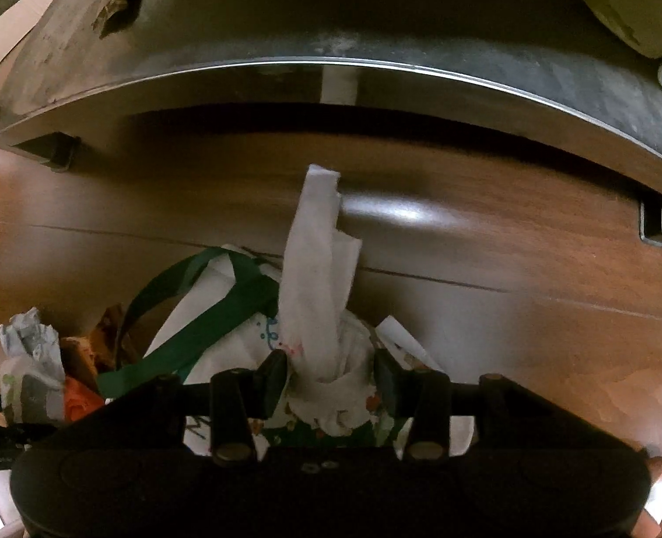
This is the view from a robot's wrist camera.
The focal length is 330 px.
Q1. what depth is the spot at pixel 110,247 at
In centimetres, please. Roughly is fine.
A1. 23 cm.

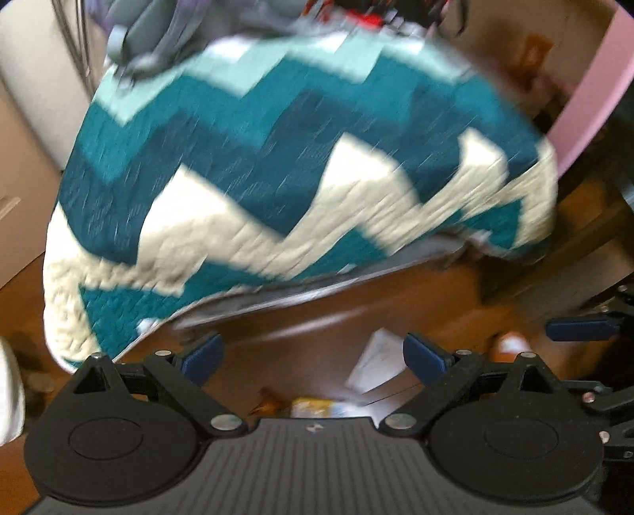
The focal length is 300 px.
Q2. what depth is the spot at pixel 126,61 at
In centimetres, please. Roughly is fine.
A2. 29 cm.

